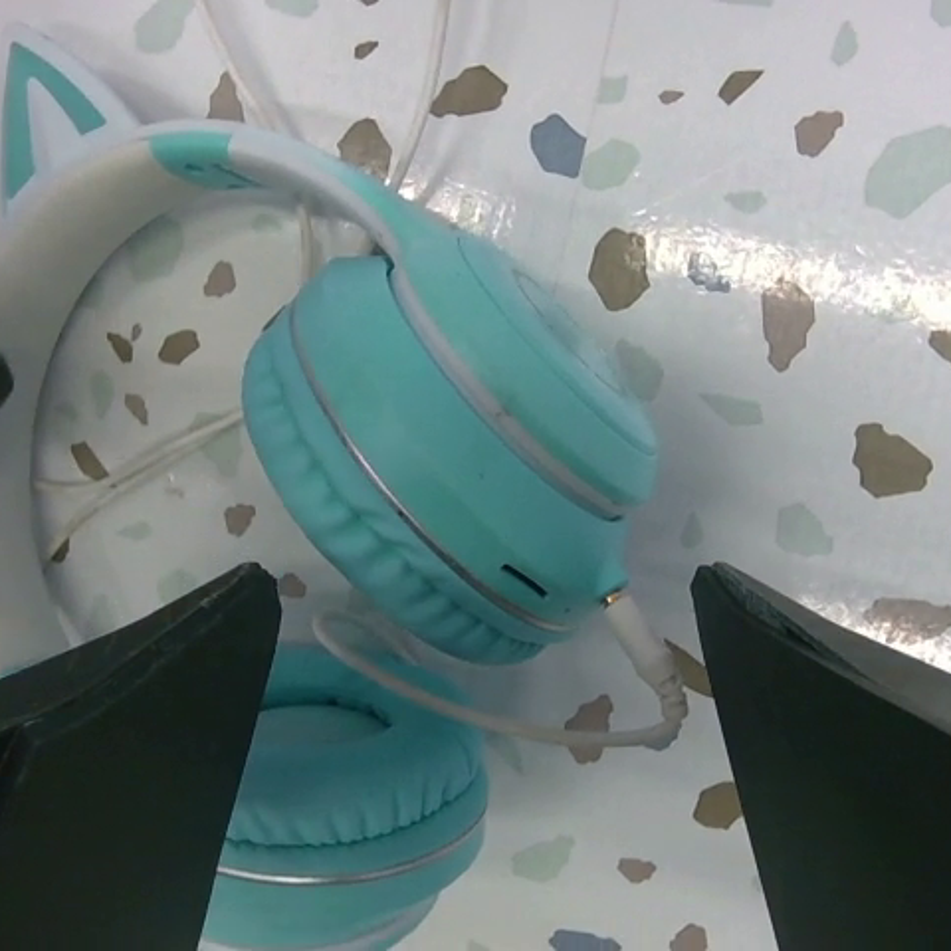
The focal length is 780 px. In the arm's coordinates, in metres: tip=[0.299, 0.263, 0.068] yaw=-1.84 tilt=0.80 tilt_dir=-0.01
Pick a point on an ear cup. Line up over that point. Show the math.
Ear cup: at (347, 520)
Where the gripper would land: (481, 581)
Error right in the image ~ -0.017 m
Error up in the image ~ 0.014 m
Image right, in the arm's axes = (cos(yaw), sin(yaw)) = (cos(-1.84), sin(-1.84)) = (-0.266, -0.964)
Image up, in the arm's axes = (-sin(yaw), cos(yaw)) = (0.964, -0.266)
Move = error right * image right + error up * image up = -0.017 * (-0.266, -0.964) + 0.014 * (0.964, -0.266) = (0.018, 0.013) m
Target = tip + move = (0.299, 0.263) + (0.018, 0.013) = (0.317, 0.276) m
Distance to move = sqrt(0.018**2 + 0.013**2) = 0.022 m
Already lined up (within 0.02 m)? 0.022 >= 0.02, so no
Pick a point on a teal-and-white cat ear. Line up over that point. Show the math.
Teal-and-white cat ear: at (62, 113)
Where the gripper would land: (481, 581)
Error right in the image ~ -0.113 m
Error up in the image ~ 0.104 m
Image right, in the arm's axes = (cos(yaw), sin(yaw)) = (cos(-1.84), sin(-1.84)) = (-0.266, -0.964)
Image up, in the arm's axes = (-sin(yaw), cos(yaw)) = (0.964, -0.266)
Move = error right * image right + error up * image up = -0.113 * (-0.266, -0.964) + 0.104 * (0.964, -0.266) = (0.130, 0.081) m
Target = tip + move = (0.299, 0.263) + (0.130, 0.081) = (0.429, 0.344) m
Distance to move = sqrt(0.130**2 + 0.081**2) = 0.153 m
Already lined up (within 0.02 m)? 0.153 >= 0.02, so no
